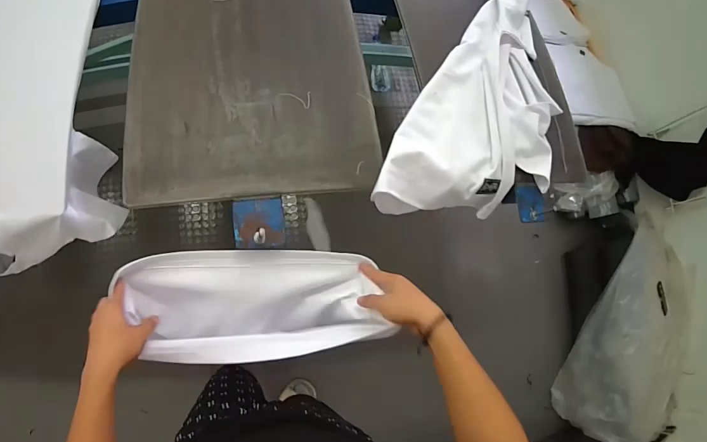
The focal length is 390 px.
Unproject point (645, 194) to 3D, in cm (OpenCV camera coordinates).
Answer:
(167.3, -16.8, 175.9)

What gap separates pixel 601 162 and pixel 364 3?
1471 millimetres

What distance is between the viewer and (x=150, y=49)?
1.805 feet

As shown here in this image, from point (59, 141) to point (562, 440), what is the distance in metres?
2.020

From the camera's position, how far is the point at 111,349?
0.375 meters

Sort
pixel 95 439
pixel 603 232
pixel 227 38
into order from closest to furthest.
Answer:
pixel 95 439, pixel 227 38, pixel 603 232

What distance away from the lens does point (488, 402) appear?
0.400 meters

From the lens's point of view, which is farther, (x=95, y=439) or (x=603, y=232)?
(x=603, y=232)

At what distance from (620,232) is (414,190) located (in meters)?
1.575

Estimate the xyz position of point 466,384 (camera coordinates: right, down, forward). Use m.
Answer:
(0.137, 0.190, 0.418)

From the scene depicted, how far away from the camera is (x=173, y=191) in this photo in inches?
20.64

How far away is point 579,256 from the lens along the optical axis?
169.8 cm

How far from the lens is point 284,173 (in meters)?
0.571

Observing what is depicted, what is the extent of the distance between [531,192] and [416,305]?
368 millimetres

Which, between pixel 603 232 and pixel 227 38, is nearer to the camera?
pixel 227 38

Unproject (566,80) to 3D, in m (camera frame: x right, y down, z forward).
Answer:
(1.151, -0.746, 1.757)

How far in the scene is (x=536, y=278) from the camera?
5.565 ft

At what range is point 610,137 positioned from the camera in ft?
5.674

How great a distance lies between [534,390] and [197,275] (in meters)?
1.686

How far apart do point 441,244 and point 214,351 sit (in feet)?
4.995

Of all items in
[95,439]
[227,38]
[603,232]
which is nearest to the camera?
[95,439]

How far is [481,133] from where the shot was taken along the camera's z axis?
2.215ft
